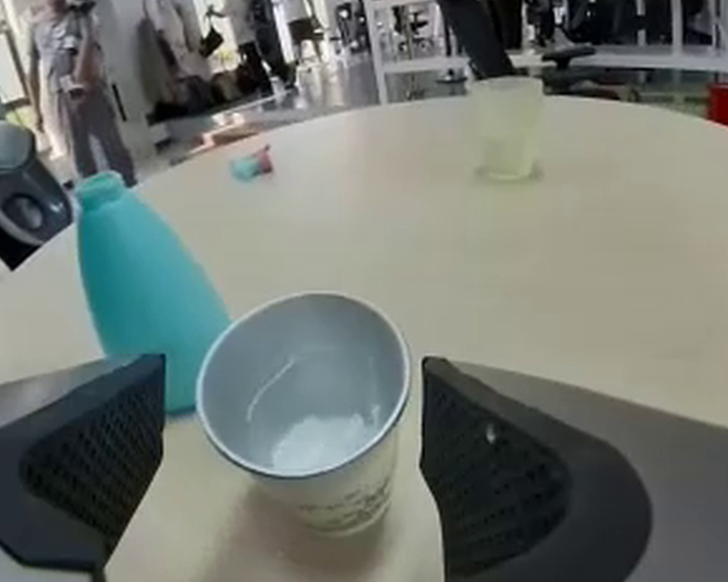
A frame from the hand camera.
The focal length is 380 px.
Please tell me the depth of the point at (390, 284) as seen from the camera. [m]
Estimated at 0.295 m.
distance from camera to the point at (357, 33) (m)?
Its depth is about 6.074 m.
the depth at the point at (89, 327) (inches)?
11.0 in from the camera.
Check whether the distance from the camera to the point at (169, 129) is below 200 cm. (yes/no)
No
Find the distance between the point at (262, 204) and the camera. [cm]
Somewhere near 44.1 cm.
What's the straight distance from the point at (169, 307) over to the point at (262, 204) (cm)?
About 28.1 cm, straight-line.
